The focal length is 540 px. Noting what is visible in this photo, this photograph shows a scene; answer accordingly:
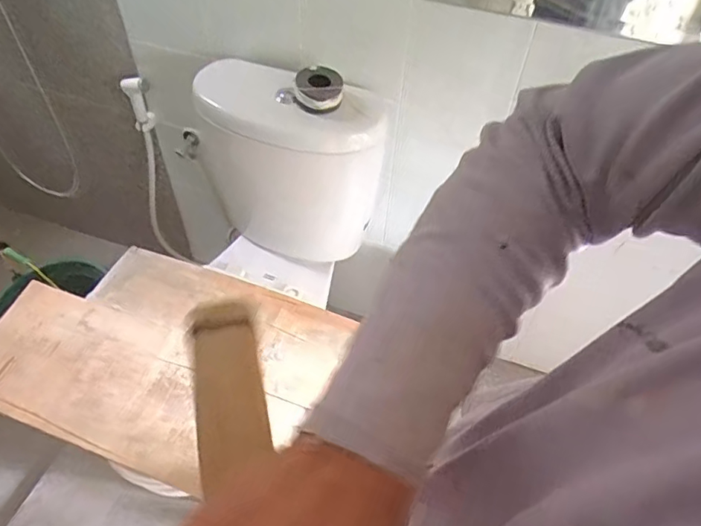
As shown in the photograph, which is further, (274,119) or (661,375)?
(274,119)

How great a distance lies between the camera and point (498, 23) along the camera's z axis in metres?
0.848

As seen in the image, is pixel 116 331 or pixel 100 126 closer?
pixel 116 331

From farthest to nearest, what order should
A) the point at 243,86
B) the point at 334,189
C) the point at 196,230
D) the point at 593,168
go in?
the point at 196,230
the point at 334,189
the point at 243,86
the point at 593,168

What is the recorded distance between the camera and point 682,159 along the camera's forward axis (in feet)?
0.753

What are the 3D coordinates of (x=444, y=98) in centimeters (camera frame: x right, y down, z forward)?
(19.1, -33.2, 108.8)

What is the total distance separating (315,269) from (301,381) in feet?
1.000

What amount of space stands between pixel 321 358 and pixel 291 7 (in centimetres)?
63.7

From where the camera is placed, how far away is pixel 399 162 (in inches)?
48.58

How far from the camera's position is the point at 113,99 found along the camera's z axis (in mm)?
1251

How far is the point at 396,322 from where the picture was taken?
0.254 m

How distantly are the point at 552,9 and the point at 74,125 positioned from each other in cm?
110.9

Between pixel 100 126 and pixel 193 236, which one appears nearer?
pixel 100 126

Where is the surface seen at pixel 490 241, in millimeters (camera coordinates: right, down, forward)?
(70, -11, 269)

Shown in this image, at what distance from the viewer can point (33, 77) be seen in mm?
1219

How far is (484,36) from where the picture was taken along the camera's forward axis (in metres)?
0.890

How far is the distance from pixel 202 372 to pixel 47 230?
5.653 ft

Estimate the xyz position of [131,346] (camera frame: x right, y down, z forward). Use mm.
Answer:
(-407, 155, 997)

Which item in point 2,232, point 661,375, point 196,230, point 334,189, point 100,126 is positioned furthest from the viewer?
point 2,232

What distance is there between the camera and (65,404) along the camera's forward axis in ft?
3.092

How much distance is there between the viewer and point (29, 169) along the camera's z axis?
1.407 m

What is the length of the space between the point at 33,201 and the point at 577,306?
1.710m

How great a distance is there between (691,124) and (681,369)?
4.12 inches
